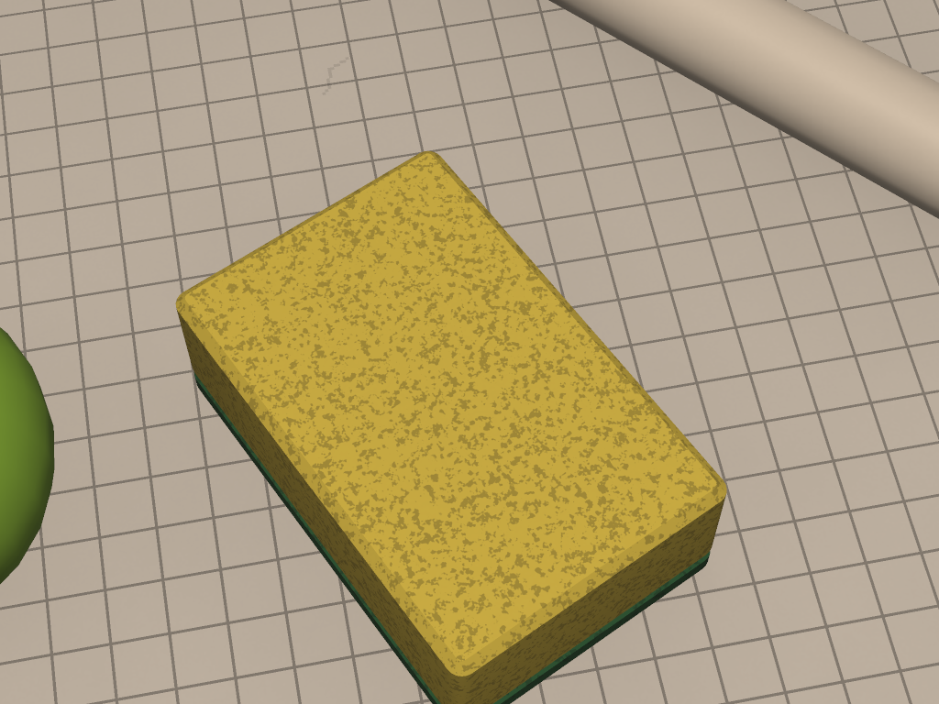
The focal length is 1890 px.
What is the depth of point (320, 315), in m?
0.354
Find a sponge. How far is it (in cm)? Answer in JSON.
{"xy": [450, 434], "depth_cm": 34.2}
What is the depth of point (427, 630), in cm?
32.5
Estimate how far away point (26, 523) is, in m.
0.337
